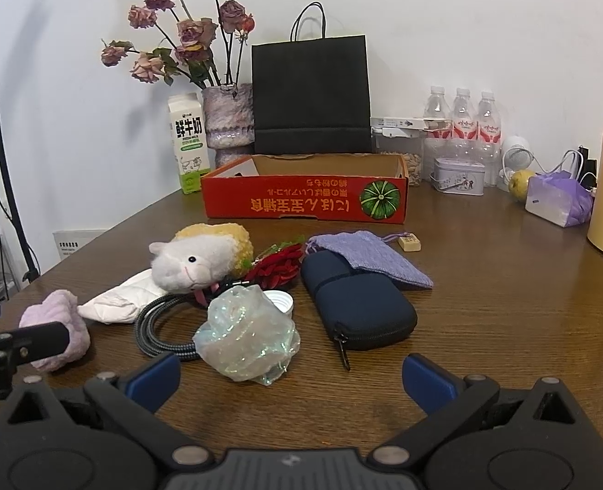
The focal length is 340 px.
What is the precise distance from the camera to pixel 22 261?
1.29 metres

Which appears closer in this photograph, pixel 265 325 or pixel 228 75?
pixel 265 325

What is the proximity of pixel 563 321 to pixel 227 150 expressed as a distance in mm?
713

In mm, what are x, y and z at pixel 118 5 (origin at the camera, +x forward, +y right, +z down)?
(741, -546, -753)

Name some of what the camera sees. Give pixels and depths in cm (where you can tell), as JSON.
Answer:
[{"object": "navy fabric zip case", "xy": [358, 306], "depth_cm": 25.7}, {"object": "red cardboard box", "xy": [306, 203], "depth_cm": 51.0}, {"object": "clear iridescent plastic wrap", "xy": [246, 334]}]

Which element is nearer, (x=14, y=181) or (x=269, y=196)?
(x=269, y=196)

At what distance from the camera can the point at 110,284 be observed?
37.2cm

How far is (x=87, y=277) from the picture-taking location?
1.302 feet

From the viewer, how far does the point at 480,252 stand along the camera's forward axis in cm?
39.3

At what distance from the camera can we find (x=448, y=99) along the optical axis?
0.69 meters

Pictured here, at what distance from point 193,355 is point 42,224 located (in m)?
1.38

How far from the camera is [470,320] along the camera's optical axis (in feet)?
0.89

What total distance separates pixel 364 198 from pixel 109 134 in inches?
34.44

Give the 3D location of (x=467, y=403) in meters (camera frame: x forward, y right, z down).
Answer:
(0.069, 0.041, 0.038)

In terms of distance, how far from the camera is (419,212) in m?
0.54

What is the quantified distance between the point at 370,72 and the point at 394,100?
0.09 metres

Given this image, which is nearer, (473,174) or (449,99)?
(473,174)

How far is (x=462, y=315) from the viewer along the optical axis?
278mm
